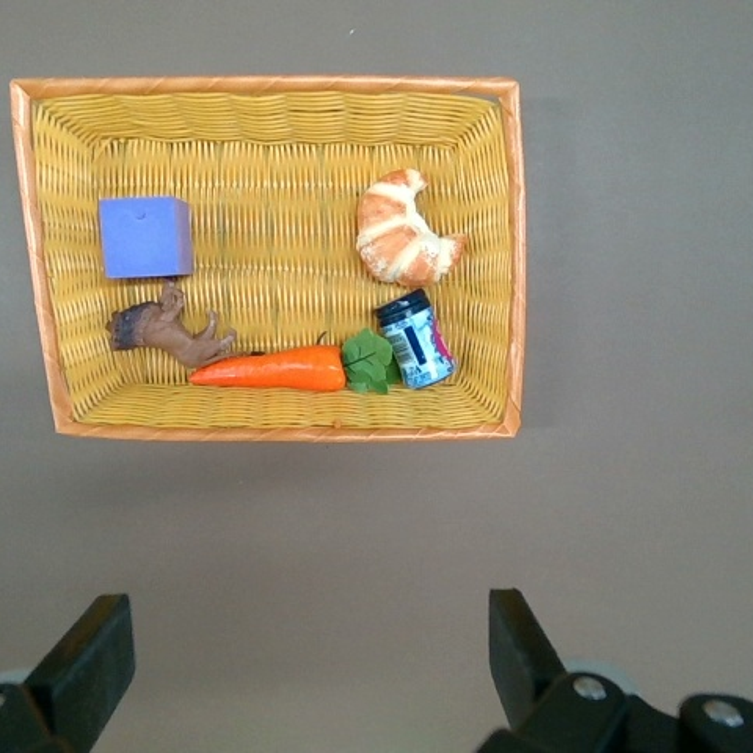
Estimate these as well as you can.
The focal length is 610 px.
hand lateral shift for the small brown toy at (146, 325) (cm) = 16.6 left
shift to point the fingers at the yellow basket at (272, 157) (cm) = 5.7 left; 20.9 up
the small can at (407, 320) up/down from approach axis (gripper frame) (cm) = 6.8 up
the small can at (407, 320) left/right of gripper = right
fingertip plane to the small brown toy at (146, 325) (cm) = 37.6
the carrot at (312, 367) gripper-relative location (cm) = 2.1 left; 2.7 up; 37.1 forward
fingertip plane to the small can at (407, 320) (cm) = 35.7
